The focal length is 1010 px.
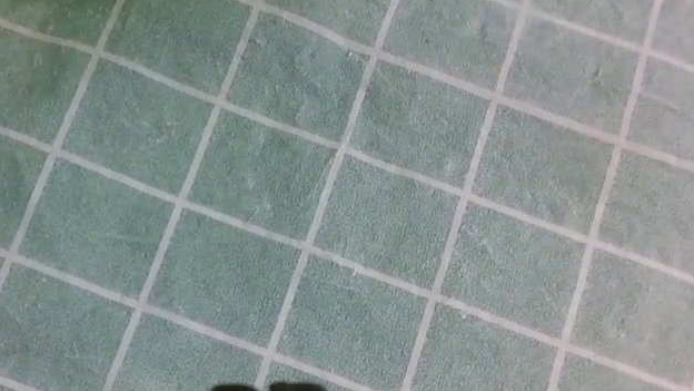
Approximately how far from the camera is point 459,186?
0.376m

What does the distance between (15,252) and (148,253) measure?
4.6 centimetres

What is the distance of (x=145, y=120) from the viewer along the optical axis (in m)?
0.358

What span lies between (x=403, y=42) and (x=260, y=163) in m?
0.073

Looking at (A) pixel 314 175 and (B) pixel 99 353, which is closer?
(B) pixel 99 353

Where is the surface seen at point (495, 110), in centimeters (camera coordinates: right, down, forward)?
(5.5, -3.2, 38.6)

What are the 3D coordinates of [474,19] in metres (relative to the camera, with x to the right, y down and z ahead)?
(0.048, -0.067, 0.395)

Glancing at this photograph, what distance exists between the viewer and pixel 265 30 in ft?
1.231

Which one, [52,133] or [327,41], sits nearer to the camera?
[52,133]

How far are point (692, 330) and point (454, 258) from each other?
3.46 inches

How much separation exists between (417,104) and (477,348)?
0.092 metres

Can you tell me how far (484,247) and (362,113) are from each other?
0.066 meters

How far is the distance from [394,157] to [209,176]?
68 millimetres

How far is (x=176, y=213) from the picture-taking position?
0.354 metres

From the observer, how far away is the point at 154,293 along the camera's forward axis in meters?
0.345

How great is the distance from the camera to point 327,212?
0.363 metres

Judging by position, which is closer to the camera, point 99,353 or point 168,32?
point 99,353

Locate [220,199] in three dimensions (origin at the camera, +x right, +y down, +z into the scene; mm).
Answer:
(-45, 2, 358)

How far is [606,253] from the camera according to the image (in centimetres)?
37.8

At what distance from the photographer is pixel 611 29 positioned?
0.404 m

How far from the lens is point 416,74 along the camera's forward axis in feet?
1.261
